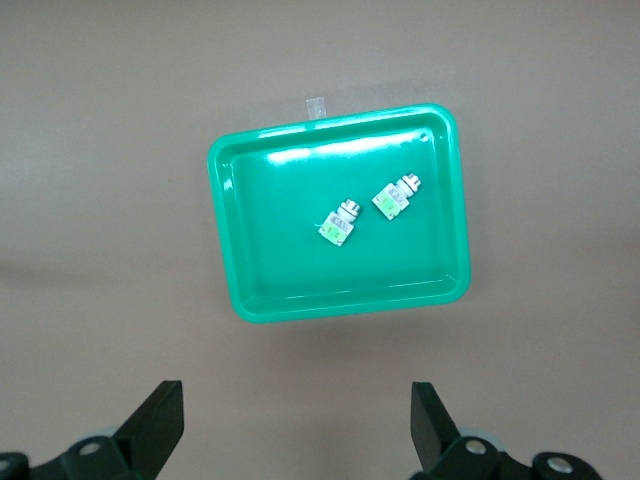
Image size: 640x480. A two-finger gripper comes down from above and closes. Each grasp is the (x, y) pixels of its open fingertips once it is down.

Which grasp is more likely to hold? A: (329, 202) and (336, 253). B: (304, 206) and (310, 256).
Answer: A

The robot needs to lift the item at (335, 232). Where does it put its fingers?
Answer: [[323, 209], [359, 233]]

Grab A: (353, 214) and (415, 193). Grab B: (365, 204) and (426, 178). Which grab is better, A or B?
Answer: B

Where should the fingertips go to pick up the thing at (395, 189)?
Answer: [[383, 177], [413, 211]]

